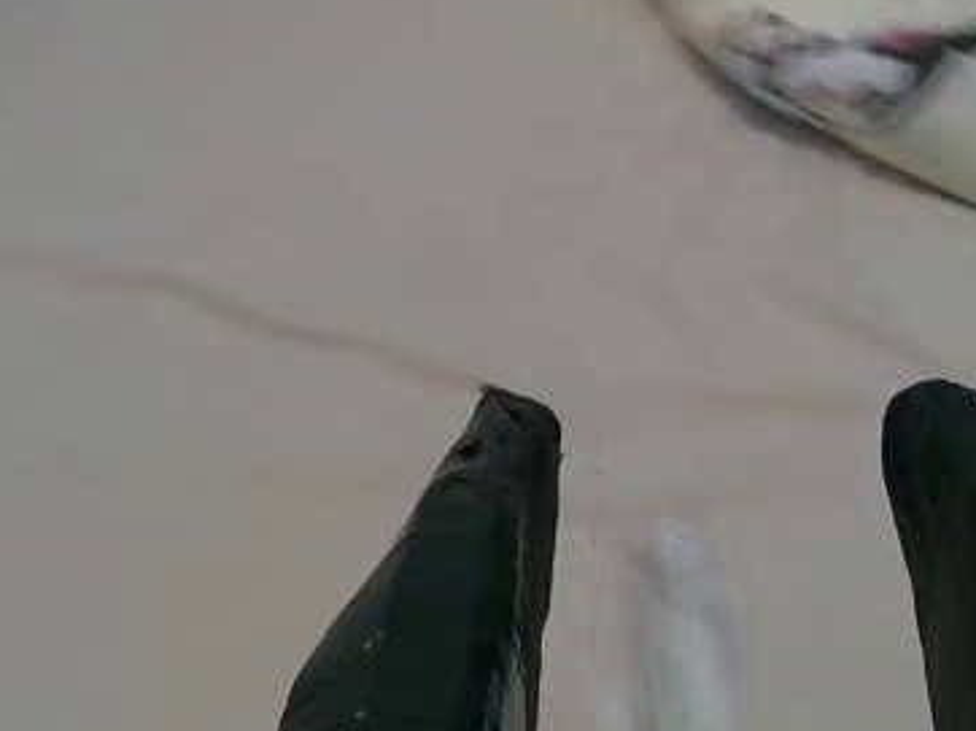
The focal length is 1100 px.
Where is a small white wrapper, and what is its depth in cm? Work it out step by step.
Location: (683, 683)
Endpoints: (632, 686), (734, 675)
Span in pixels = sqrt((734 - 632)**2 + (686 - 675)**2) = 103 px
Physical span ~ 4.6 cm
Distance = focal length * physical span / span in pixels = 1100 * 4.6 / 103 = 49.1 cm
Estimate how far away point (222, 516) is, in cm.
53.6
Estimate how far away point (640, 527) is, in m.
0.543
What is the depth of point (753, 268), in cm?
68.6
